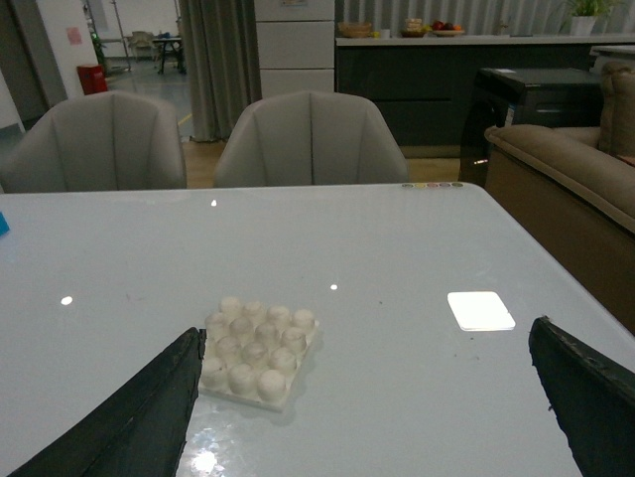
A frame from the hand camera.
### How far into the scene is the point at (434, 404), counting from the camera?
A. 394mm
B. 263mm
A. 394mm

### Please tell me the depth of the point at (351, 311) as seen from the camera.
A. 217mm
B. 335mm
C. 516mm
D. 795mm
C. 516mm

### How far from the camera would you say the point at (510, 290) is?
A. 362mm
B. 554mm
B. 554mm

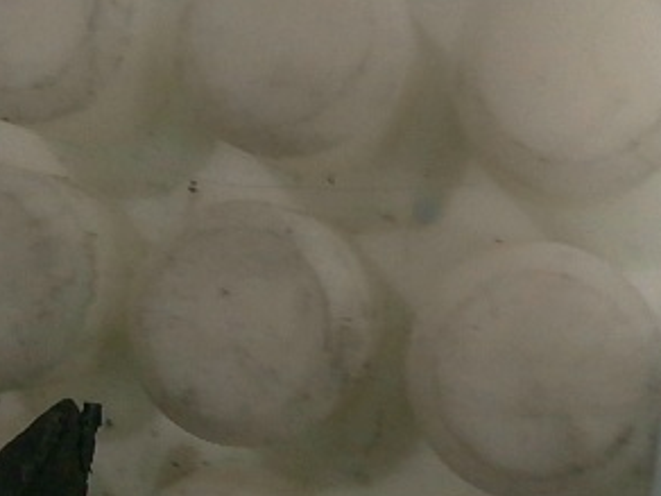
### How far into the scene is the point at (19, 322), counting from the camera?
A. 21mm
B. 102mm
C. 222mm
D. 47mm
B. 102mm

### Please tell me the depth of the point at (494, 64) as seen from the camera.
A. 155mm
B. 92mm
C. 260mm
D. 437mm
B. 92mm

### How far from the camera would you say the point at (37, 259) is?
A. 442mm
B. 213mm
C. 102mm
C. 102mm

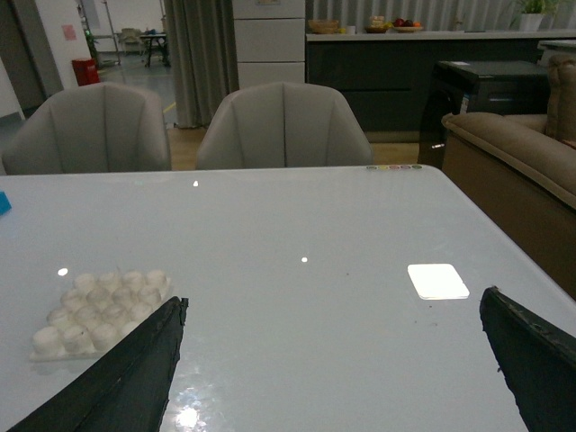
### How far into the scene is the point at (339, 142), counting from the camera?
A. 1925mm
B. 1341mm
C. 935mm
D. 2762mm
C. 935mm

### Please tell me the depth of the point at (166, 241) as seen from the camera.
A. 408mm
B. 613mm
B. 613mm

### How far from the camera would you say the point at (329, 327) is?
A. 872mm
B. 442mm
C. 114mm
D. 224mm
B. 442mm

